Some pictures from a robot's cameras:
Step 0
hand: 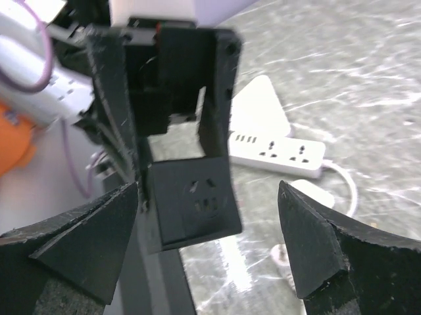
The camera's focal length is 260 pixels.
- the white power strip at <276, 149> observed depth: 41.8 centimetres
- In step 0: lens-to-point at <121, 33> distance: 16.4 centimetres
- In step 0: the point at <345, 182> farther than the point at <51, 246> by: 31.2 centimetres
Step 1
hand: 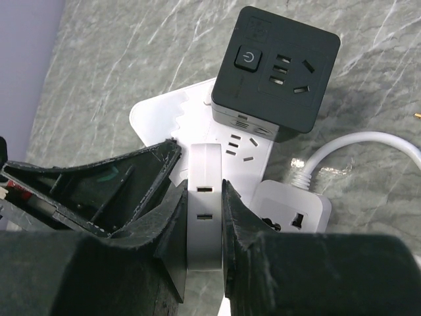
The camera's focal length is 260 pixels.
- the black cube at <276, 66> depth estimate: 14.2 centimetres
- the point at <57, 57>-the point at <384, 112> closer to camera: The point at <384, 112>
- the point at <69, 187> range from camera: 18.8 centimetres
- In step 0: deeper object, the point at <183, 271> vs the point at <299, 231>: The point at <183, 271>
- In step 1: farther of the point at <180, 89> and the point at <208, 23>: The point at <208, 23>
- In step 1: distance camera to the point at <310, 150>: 20.8 centimetres
